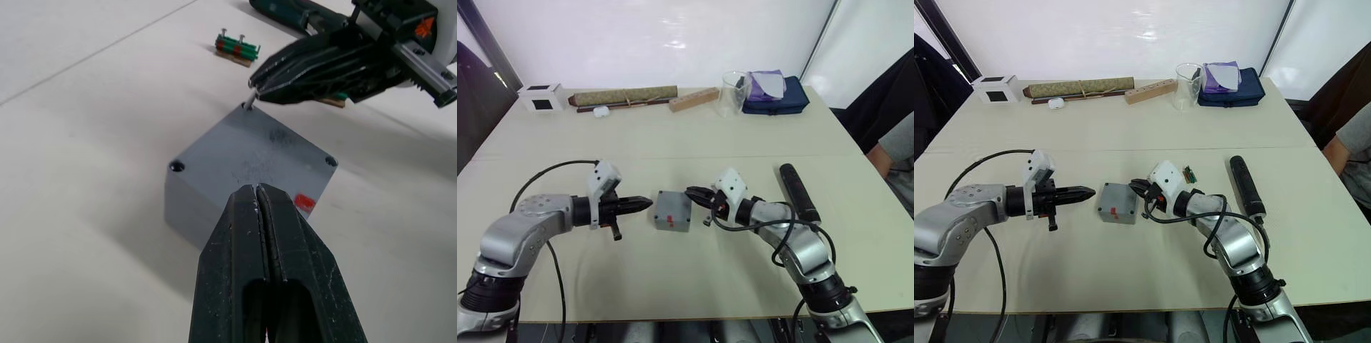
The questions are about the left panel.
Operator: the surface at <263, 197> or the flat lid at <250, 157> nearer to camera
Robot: The surface at <263, 197>, it seems.
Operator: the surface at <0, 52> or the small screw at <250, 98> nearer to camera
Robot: The small screw at <250, 98>, it seems.
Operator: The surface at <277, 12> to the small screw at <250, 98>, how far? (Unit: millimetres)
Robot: The distance is about 265 millimetres.
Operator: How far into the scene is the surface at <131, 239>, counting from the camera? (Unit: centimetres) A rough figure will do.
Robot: About 17 centimetres.
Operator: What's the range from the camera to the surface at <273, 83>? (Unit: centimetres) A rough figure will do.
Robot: 16 centimetres.
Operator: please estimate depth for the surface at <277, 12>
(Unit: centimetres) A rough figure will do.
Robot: It's 37 centimetres away.
